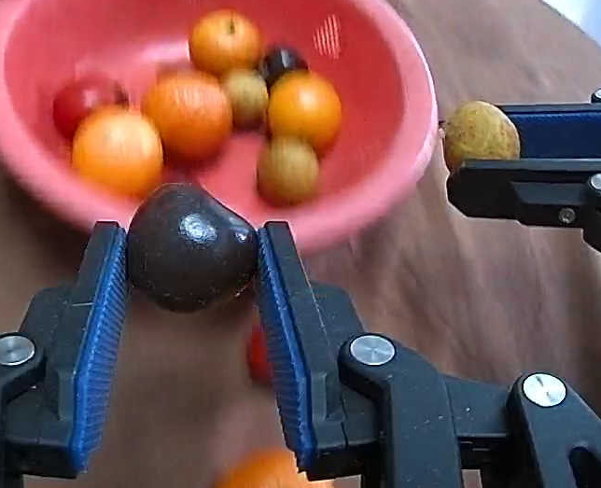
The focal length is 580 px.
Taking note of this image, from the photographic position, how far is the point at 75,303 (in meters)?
0.10

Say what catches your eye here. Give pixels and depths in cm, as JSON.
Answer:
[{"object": "dark purple fruit", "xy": [189, 259], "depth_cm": 11.3}]

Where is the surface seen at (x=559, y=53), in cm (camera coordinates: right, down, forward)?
(20.3, -13.0, 39.3)

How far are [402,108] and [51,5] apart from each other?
0.16 metres

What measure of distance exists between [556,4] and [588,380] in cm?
150.6

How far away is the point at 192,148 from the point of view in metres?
0.24

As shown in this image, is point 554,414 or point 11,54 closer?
point 554,414

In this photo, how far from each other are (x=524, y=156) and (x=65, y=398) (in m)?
0.16

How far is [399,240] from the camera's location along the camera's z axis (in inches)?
10.50

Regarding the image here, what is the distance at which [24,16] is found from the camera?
0.690 feet

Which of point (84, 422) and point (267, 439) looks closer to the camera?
point (84, 422)

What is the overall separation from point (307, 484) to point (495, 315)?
12.6 centimetres

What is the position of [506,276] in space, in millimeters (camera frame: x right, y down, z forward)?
(100, 20, 270)

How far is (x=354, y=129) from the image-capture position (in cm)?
26.7

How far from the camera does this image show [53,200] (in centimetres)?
16.9

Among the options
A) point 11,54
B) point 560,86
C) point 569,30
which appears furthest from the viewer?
point 569,30

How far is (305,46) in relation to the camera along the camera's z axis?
11.46 inches

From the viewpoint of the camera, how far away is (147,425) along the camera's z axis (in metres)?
0.20
